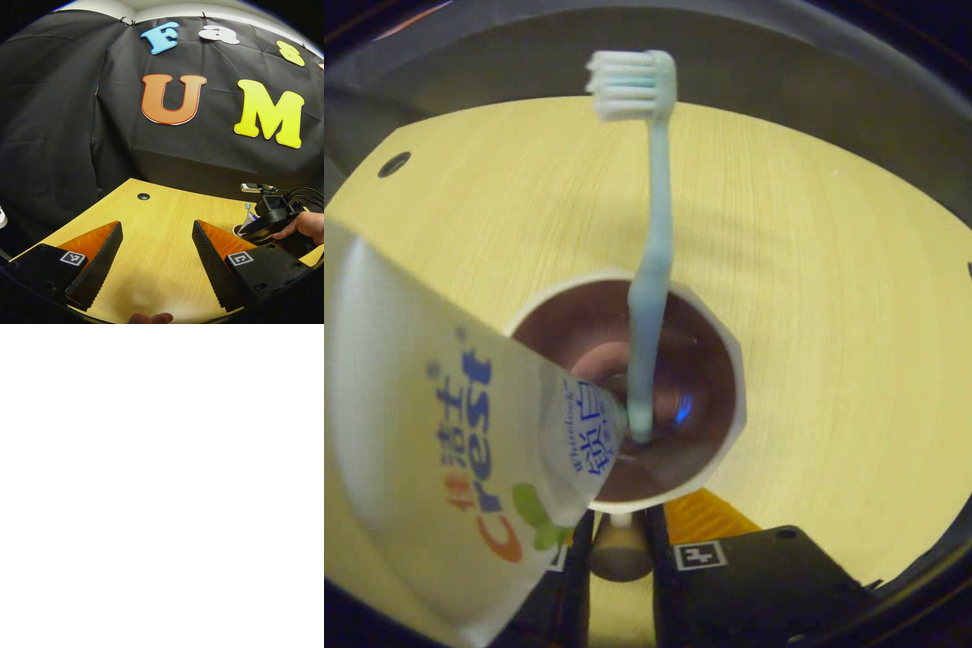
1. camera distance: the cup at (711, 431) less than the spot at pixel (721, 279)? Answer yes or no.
Yes
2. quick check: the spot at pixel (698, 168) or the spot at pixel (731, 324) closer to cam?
The spot at pixel (731, 324)
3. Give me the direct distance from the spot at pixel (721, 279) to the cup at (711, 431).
0.138 m
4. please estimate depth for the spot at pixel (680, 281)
0.196 m
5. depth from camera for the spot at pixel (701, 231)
0.208 m
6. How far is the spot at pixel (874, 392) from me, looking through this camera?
0.185 m
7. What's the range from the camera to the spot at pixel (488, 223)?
0.200 m
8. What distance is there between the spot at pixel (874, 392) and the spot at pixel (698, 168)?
0.260 m
